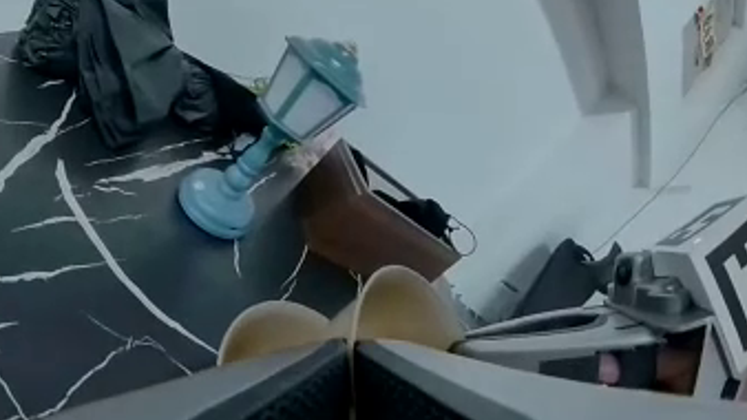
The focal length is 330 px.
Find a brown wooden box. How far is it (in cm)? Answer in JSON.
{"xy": [354, 231], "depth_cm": 36.2}
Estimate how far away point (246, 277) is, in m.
0.26
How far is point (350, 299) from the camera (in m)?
0.35
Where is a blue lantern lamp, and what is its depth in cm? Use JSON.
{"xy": [317, 85], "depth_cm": 22.8}
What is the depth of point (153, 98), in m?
0.27
